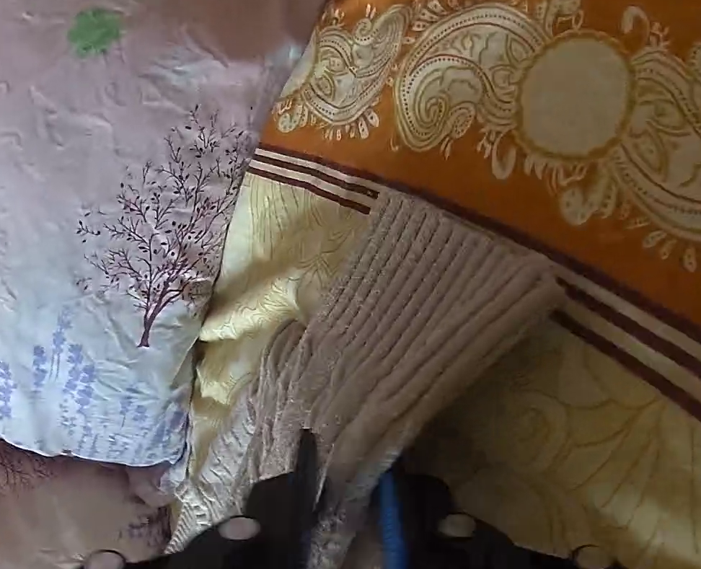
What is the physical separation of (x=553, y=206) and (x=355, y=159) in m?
0.092

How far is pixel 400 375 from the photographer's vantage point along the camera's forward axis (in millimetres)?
108

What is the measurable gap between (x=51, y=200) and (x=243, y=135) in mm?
103

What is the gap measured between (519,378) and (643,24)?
10.5 centimetres

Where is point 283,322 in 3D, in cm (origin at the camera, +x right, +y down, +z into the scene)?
(-3.0, 1.6, 19.5)

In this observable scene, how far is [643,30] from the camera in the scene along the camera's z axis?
3.40 inches

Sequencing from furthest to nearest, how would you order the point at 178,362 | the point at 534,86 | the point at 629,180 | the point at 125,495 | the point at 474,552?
the point at 125,495
the point at 178,362
the point at 534,86
the point at 629,180
the point at 474,552

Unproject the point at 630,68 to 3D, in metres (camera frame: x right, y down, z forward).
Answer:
(0.073, -0.059, 0.090)

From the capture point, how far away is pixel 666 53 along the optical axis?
3.20 inches

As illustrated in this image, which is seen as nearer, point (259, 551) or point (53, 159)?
point (259, 551)

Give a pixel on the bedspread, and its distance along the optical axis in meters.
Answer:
[669, 100], 0.081 meters

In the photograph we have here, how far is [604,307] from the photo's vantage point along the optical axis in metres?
0.091

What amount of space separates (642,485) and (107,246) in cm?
24.0

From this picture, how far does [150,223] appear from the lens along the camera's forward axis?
0.214 metres

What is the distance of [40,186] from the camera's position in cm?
17.0

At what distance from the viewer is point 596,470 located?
3.24 inches

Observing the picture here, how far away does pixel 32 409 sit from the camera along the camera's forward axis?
24.9cm
